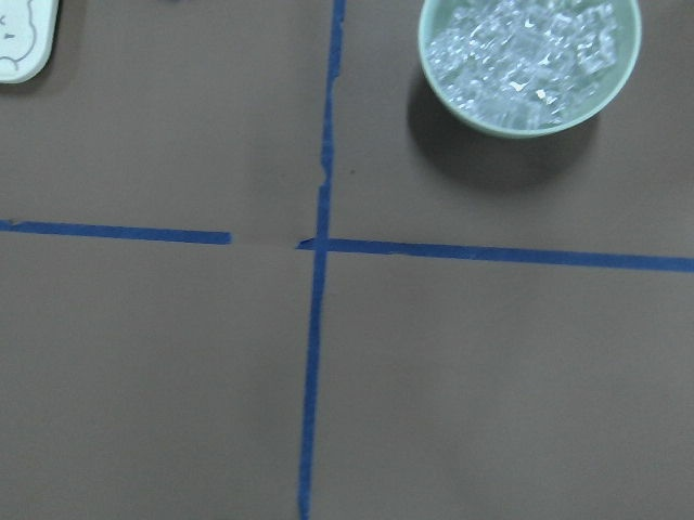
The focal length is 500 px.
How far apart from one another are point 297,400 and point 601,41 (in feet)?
1.069

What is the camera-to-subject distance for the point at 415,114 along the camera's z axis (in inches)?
14.89

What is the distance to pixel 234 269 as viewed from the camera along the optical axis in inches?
15.37

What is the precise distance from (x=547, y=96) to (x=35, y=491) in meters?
0.489

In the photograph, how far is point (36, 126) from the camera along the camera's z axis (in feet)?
1.387

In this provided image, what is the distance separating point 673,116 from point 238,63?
32.7cm

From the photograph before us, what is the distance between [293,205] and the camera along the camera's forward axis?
387 millimetres

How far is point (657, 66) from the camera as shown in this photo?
1.169 feet

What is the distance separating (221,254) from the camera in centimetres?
39.3

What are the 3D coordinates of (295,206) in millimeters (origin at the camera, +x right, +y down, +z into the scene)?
(-41, -40, 387)

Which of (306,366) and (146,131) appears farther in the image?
(146,131)

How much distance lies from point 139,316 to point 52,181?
0.138 metres

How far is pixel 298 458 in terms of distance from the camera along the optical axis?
0.373m

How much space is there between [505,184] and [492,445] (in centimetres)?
18.7

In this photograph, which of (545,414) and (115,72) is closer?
(545,414)

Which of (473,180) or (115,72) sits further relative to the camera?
(115,72)

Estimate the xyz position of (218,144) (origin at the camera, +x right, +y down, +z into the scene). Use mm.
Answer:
(-103, -91, 399)

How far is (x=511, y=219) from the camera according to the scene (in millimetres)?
364

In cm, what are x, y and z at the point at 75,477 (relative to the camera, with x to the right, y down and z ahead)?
(-21.7, 17.4, 39.7)

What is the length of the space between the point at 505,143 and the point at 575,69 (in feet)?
0.212

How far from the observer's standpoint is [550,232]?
1.178 feet
